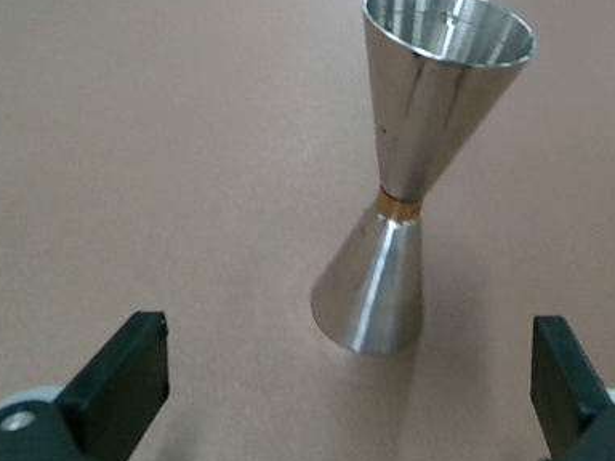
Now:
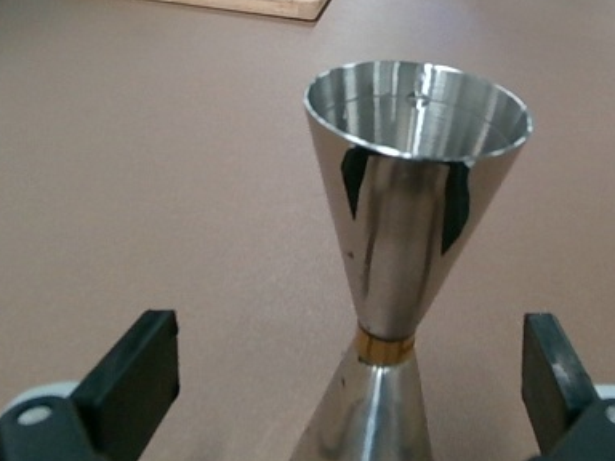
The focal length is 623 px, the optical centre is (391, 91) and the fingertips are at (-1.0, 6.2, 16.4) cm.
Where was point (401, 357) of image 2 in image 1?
[410, 217]
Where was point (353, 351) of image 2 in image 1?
[373, 208]
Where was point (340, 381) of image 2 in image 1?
[360, 231]
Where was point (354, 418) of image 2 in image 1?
[368, 258]
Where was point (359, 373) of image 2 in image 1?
[376, 226]
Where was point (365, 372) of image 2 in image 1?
[382, 224]
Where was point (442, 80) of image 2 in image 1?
[471, 5]
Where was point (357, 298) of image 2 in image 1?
[383, 166]
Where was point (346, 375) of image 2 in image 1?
[366, 227]
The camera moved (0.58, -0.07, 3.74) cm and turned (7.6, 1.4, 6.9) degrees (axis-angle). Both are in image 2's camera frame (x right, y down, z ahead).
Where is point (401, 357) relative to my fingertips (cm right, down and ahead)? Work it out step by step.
Same point in image 1: (410, 217)
Lens distortion: small
Corrected for the turn = (410, 217) rotated by (-7.6, -1.4, -6.9) degrees = (416, 303)
Parallax in y = 303 - 357 = -54 px
Pixels from centre = 303 - 91 = 212 px
Depth = (focal length × move down - pixels from centre × move ahead) / parallax = (623 × (-0.07) - 212 × 3.74) / (-54) = (-43.61 - 792.88) / (-54) = -836.49 / (-54) = 15.5 cm
Right of the camera = (x - centre x) × depth / focal length = (401 - 391) × 15.5 / 623 = 0.2 cm
Down from the camera = (y - centre y) × depth / focal length = (357 - 91) × 15.5 / 623 = 6.6 cm
Offset = (right, down, depth) - fingertips = (0.2, 6.6, 15.5) - (-1.0, 6.2, 16.4) = (1.2, 0.4, -0.9) cm
Between the fingers? yes
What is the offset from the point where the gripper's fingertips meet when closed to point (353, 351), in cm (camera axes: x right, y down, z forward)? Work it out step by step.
Same point in image 1: (373, 208)
Lens distortion: small
Corrected for the turn = (373, 208) rotated by (-7.6, -1.4, -6.9) degrees = (377, 299)
Parallax in y = 299 - 351 = -52 px
Pixels from centre = 299 - 91 = 208 px
Depth = (focal length × move down - pixels from centre × move ahead) / parallax = (623 × (-0.07) - 208 × 3.74) / (-52) = (-43.61 - 777.92) / (-52) = -821.53 / (-52) = 15.8 cm
Right of the camera = (x - centre x) × depth / focal length = (353 - 391) × 15.8 / 623 = -1.0 cm
Down from the camera = (y - centre y) × depth / focal length = (351 - 91) × 15.8 / 623 = 6.6 cm
Offset = (right, down, depth) - fingertips = (-1.0, 6.6, 15.8) - (-1.0, 6.2, 16.4) = (0.0, 0.4, -0.6) cm
Between the fingers? yes
